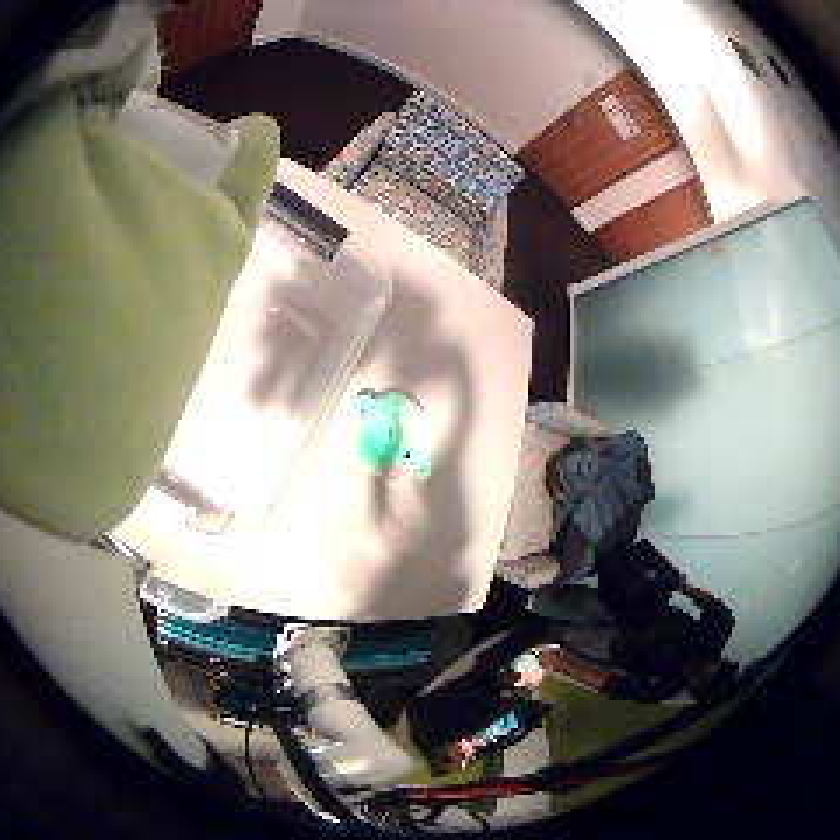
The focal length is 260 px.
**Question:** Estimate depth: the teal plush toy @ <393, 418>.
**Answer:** 385 mm or so.

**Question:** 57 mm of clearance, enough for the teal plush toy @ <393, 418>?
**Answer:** No.

